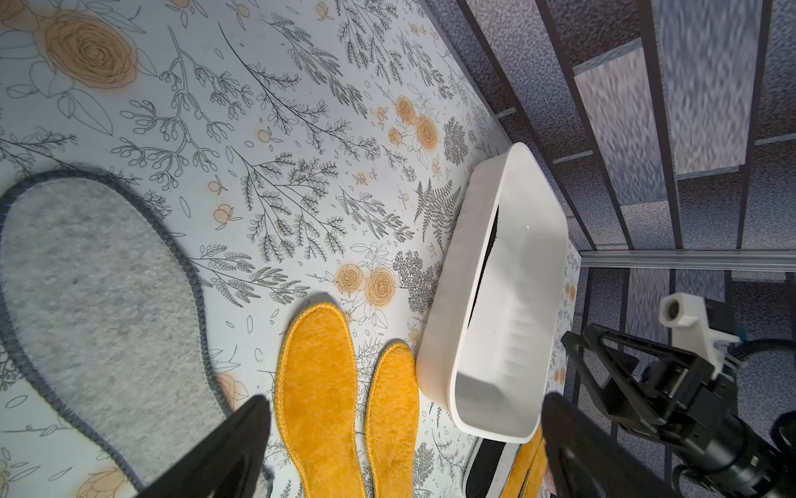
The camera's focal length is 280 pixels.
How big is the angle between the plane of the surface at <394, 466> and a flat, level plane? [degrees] 6°.
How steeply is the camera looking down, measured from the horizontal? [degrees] 48°.
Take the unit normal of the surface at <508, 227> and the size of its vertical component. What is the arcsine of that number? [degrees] 81°.
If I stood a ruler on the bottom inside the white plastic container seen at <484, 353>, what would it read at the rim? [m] 0.07 m.
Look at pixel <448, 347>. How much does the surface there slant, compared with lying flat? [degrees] 78°.
